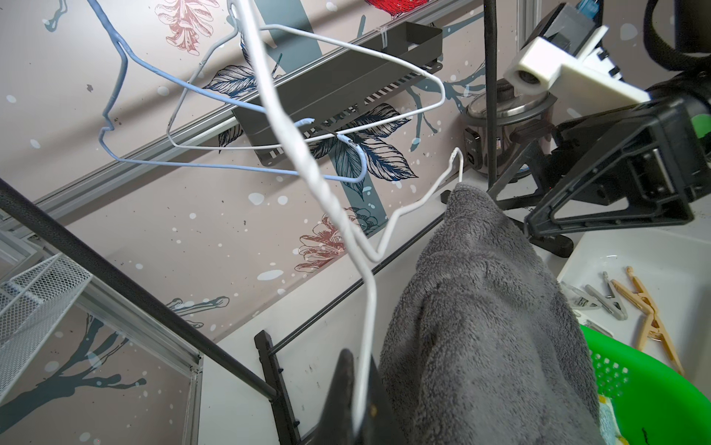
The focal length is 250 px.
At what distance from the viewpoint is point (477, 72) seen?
2.374 feet

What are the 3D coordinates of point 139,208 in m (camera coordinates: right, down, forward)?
(-0.429, -0.017, 0.497)

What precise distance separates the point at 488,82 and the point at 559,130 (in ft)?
0.832

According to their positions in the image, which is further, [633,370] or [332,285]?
[332,285]

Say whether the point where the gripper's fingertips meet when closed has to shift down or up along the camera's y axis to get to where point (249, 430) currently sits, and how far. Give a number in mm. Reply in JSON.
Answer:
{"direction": "down", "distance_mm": 304}

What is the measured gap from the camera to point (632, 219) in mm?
157

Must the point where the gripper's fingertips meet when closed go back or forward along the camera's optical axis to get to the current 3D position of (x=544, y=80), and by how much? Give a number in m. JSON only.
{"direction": "forward", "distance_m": 0.088}

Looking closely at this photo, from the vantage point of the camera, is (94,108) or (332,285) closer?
(94,108)

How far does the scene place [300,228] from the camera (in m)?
0.667

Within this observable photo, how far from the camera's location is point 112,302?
505 mm

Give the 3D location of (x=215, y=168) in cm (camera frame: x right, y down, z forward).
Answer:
(-29.6, -9.7, 53.2)

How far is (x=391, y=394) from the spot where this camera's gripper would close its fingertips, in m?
0.081

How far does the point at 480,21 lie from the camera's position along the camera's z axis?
667 millimetres

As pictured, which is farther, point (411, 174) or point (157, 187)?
point (411, 174)

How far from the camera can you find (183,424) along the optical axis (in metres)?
0.548

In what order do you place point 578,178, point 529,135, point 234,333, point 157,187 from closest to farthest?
point 578,178, point 157,187, point 529,135, point 234,333

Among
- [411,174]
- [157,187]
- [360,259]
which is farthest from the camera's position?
[411,174]

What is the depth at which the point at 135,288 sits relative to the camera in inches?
11.10

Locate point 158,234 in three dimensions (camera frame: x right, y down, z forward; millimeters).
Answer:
(-414, 33, 528)

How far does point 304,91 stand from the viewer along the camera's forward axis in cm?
50.2

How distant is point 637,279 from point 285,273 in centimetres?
70.6

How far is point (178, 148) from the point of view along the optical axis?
454mm

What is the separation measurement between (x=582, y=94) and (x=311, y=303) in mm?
579

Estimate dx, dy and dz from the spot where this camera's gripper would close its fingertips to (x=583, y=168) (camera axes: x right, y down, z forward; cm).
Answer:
(14.7, -8.0, 6.5)

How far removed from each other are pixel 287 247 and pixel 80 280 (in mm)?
376

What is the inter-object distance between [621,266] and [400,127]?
0.522 m

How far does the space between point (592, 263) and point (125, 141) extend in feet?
2.764
